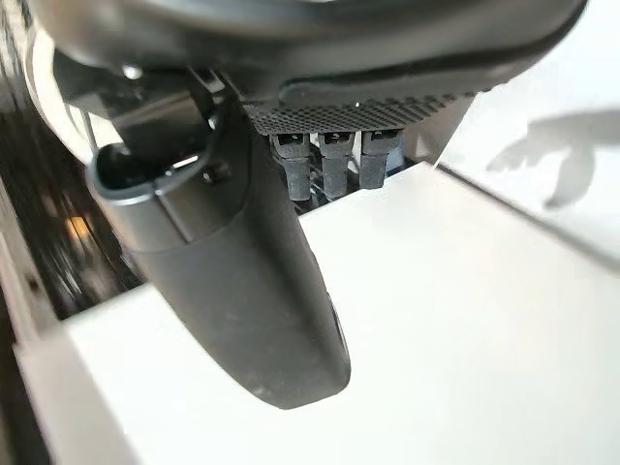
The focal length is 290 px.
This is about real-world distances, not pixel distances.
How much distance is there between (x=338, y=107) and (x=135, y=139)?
43 millimetres

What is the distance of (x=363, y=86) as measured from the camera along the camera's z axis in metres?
0.055

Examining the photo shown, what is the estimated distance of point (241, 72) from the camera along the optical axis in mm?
50

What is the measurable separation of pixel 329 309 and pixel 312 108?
0.054 m

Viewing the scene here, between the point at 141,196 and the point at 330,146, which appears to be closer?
the point at 141,196

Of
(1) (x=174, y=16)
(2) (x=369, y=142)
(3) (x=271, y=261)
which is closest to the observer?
(1) (x=174, y=16)

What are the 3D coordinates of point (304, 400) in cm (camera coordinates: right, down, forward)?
(-0.2, 5.1, 9.4)

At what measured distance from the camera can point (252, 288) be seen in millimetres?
64

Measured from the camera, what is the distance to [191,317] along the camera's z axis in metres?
0.067

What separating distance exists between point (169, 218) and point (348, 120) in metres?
0.053

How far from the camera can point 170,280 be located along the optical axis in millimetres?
61

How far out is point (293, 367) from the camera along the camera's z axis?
8.3 cm

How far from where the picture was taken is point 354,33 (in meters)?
0.043

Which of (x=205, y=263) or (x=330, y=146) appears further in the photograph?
(x=330, y=146)

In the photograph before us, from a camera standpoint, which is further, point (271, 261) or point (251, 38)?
point (271, 261)

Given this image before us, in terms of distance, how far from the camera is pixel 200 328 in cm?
6.9

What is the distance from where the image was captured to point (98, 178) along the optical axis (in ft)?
0.167

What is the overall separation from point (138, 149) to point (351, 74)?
0.040 metres

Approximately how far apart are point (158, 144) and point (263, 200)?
2.1 cm

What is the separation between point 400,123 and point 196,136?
5.7 cm

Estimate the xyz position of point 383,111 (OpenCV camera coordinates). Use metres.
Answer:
(0.018, -0.032, 0.071)

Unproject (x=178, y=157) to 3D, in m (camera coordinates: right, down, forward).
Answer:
(-0.024, -0.016, 0.054)

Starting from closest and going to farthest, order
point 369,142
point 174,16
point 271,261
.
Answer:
point 174,16, point 271,261, point 369,142
